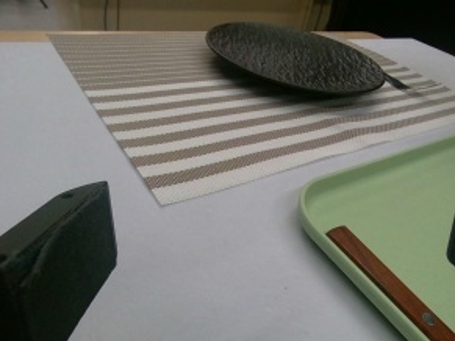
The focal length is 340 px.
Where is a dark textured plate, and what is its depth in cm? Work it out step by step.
Position in the image: (293, 58)
Opposite edges: (207, 34), (384, 82)
Size in pixels = sqrt((384 - 207)^2 + (82 - 34)^2) = 183 px
True size ≈ 20.4 cm
Distance = focal length * true size / size in pixels = 340 * 20.4 / 183 = 37.9 cm
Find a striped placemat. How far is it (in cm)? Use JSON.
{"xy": [227, 118], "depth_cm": 28.8}
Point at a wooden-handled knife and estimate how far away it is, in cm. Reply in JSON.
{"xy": [405, 302], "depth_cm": 15.6}
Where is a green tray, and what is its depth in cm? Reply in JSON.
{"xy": [421, 194], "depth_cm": 24.8}
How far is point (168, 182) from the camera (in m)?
0.21
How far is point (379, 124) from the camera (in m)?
0.34
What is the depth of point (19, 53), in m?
0.31
